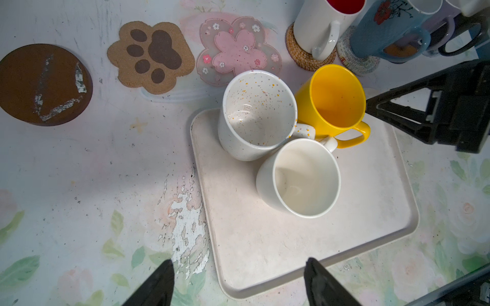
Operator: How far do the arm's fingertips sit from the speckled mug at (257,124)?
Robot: 8.6 inches
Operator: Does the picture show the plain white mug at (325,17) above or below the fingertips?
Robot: above
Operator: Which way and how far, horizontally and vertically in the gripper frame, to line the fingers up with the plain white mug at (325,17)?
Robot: right by 5.2 inches, up by 6.1 inches
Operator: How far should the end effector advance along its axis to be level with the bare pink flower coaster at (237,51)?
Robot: 11.5 inches
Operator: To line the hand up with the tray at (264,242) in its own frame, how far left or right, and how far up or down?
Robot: right by 1.5 inches, down by 5.4 inches
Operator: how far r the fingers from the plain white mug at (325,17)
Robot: 13.1 inches
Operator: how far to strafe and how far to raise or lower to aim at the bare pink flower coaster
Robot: left by 0.2 inches, up by 4.5 inches
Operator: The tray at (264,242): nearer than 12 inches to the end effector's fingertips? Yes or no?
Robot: yes
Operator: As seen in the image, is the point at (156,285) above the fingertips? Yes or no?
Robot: no
